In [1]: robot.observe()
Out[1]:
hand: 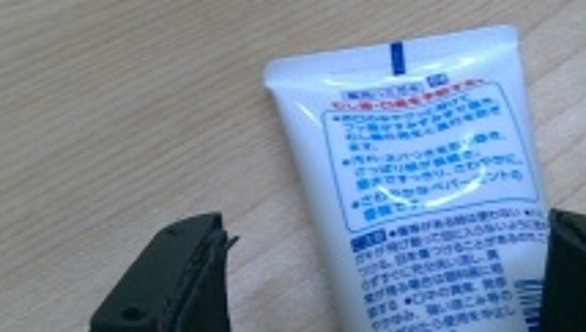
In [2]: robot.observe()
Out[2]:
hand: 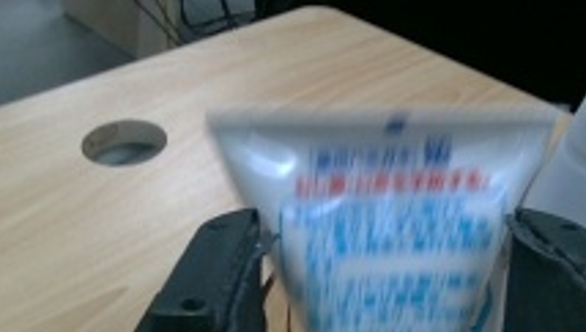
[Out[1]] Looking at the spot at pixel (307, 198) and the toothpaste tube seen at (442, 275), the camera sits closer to the toothpaste tube seen at (442, 275).
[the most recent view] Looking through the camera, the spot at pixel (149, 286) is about 0.273 m away.
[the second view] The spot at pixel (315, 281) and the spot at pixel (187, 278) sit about 0.034 m from each other.
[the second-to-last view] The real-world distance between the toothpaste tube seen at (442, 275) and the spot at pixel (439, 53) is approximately 0.059 m.
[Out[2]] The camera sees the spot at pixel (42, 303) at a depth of 0.263 m.
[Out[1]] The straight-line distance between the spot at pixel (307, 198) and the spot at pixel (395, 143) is 0.022 m.
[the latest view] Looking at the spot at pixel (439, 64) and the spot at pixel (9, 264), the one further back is the spot at pixel (439, 64).
